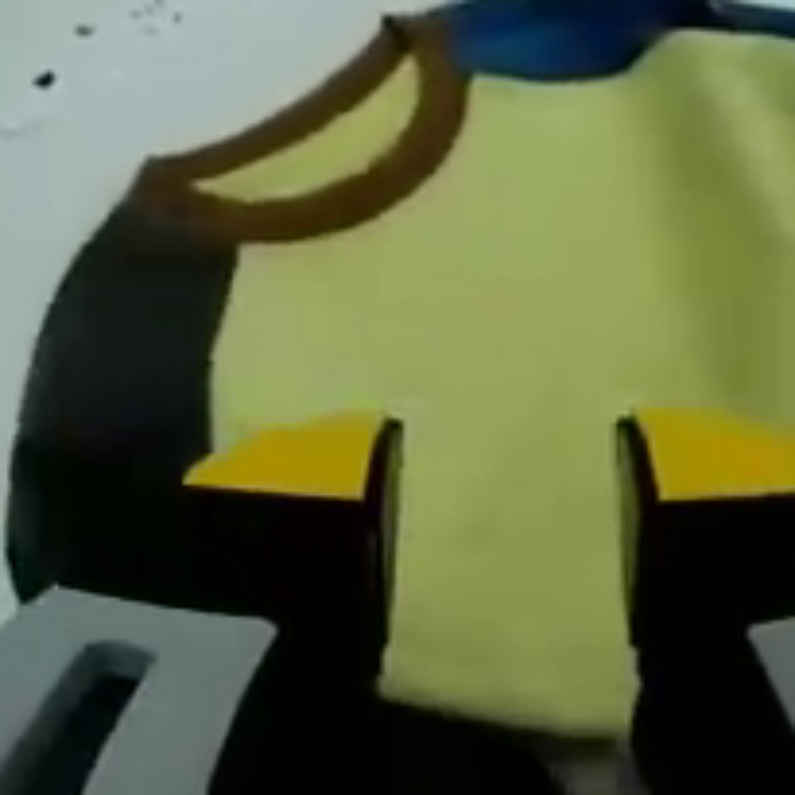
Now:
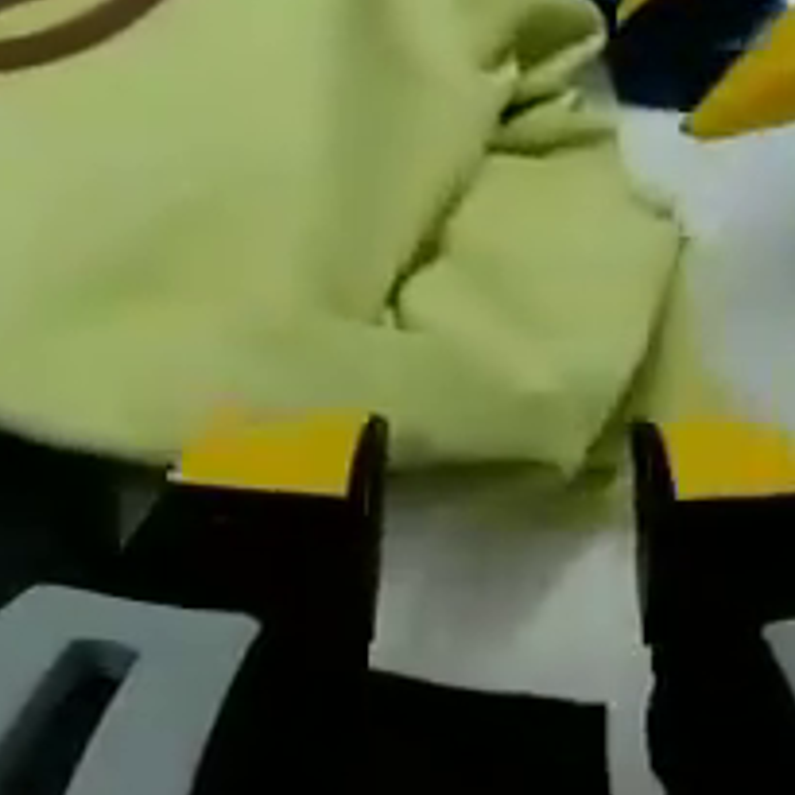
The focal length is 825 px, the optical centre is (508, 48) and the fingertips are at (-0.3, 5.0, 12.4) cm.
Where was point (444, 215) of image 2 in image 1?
out of view
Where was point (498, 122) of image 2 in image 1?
out of view
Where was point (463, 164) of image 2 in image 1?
out of view
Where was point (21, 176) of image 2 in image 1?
[350, 383]
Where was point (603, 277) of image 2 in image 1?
out of view
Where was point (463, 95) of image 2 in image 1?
out of view
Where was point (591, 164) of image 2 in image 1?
out of view
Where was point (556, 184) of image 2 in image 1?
out of view
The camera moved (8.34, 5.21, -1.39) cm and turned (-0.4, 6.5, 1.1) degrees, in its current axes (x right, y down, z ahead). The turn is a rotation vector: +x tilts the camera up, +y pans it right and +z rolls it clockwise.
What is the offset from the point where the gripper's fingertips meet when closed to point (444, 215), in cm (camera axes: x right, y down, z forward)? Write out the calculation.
In image 1: out of view, so can't triangulate
Estimated depth ~ 21.0 cm
Right of the camera = (x - centre x) * depth / focal length = (444 - 508) * 21.0 / 825 = -1.6 cm
Down from the camera = (y - centre y) * depth / focal length = (215 - 48) * 21.0 / 825 = 4.3 cm
Offset = (right, down, depth) - fingertips = (-1.6, 4.3, 21.0) - (-0.3, 5.0, 12.4) = (-1.3, -0.7, 8.6) cm
Would closing now pinch that exact spot? no
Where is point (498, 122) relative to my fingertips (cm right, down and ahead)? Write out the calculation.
In image 1: out of view, so can't triangulate
Estimated depth ~ 24.4 cm
Right of the camera = (x - centre x) * depth / focal length = (498 - 508) * 24.4 / 825 = -0.3 cm
Down from the camera = (y - centre y) * depth / focal length = (122 - 48) * 24.4 / 825 = 2.2 cm
Offset = (right, down, depth) - fingertips = (-0.3, 2.2, 24.4) - (-0.3, 5.0, 12.4) = (0.0, -2.8, 12.0) cm
Would closing now pinch that exact spot? no
